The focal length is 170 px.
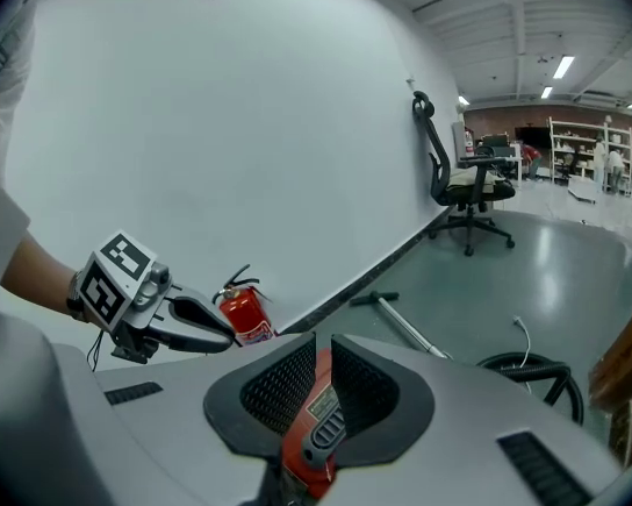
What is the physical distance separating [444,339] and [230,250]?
3.003 feet

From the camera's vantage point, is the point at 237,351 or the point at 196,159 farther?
the point at 196,159

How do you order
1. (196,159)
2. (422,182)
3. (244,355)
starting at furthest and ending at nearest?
(422,182), (196,159), (244,355)

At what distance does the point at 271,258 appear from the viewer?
671 millimetres

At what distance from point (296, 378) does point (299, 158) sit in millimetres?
709

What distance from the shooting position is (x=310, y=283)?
80.3 centimetres

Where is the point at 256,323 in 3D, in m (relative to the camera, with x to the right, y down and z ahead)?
(-0.197, 0.234, 0.543)

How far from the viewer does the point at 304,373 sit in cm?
9.5

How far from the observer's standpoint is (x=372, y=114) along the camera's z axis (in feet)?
2.570

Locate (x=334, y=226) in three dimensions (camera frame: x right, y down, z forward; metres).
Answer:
(0.084, -0.125, 0.806)

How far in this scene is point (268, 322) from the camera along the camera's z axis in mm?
594

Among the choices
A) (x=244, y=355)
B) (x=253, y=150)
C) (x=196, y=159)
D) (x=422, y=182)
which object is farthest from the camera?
(x=422, y=182)

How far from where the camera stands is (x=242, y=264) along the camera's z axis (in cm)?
61.3

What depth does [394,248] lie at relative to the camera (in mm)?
1132

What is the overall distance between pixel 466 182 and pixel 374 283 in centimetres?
90.4

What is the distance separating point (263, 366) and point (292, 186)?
662 millimetres

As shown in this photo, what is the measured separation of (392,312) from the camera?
28.70 inches

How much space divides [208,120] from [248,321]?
668 mm

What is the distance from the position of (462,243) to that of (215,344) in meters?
1.567

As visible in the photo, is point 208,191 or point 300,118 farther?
point 300,118

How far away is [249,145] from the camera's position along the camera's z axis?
52.8cm

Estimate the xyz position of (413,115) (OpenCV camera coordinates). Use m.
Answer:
(0.721, -1.024, 0.993)
